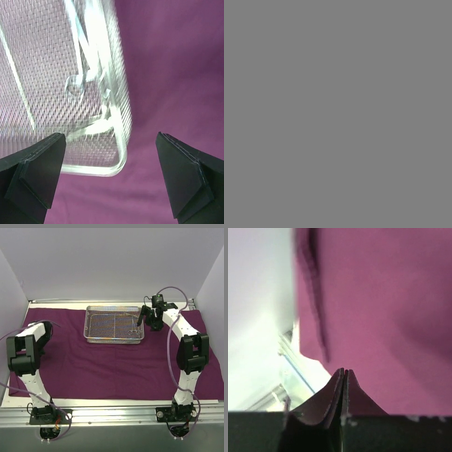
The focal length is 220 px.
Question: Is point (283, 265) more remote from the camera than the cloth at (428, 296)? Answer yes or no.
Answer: yes

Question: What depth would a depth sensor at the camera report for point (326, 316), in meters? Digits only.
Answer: 0.232

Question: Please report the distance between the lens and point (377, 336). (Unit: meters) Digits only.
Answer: 0.184

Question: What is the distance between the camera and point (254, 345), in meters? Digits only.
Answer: 0.371

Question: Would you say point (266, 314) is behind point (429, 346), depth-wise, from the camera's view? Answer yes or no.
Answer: yes

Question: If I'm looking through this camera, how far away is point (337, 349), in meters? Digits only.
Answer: 0.250

